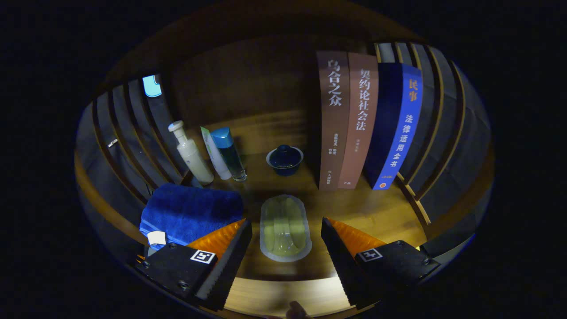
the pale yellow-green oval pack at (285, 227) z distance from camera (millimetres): 174
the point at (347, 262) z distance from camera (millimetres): 69
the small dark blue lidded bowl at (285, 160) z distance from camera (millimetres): 281
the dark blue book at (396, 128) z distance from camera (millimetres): 154
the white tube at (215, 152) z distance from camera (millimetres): 271
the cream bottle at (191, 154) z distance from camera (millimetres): 258
